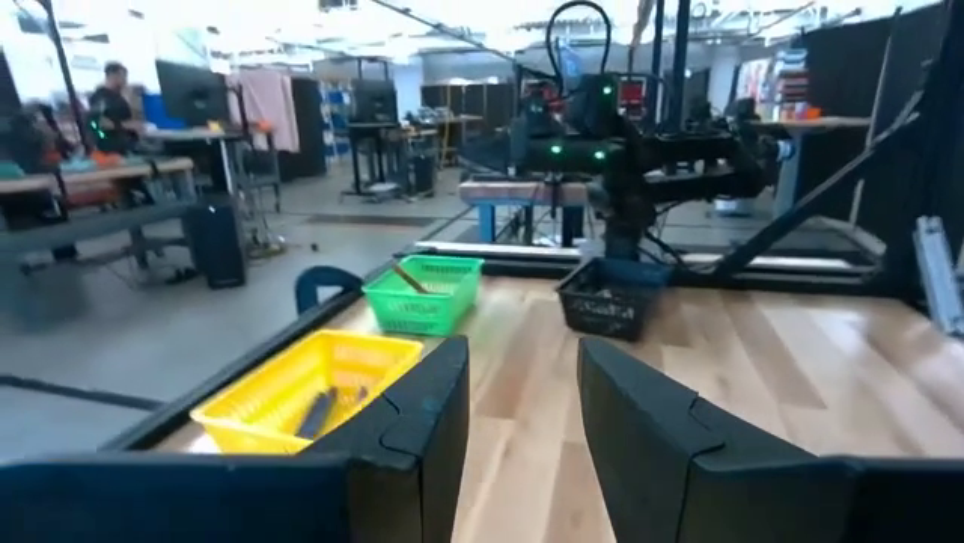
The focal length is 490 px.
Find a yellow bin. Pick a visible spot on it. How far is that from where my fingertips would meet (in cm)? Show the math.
Where the fingertips would meet: pixel (530, 361), depth ≈ 11.0 cm
Yellow bin: pixel (333, 356), depth ≈ 46.7 cm
Forward = object depth - fingertip depth = 46.7 - 11.0 = 35.7 cm
Right of the fingertips ≈ -15.5 cm
Down from the fingertips ≈ 5.8 cm
Distance = √(forward² + right² + down²) = √(35.7² + (-15.5)² + 5.8²) = 39.3 cm
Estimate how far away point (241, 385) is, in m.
0.38
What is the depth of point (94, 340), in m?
2.65
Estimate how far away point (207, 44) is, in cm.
466.0
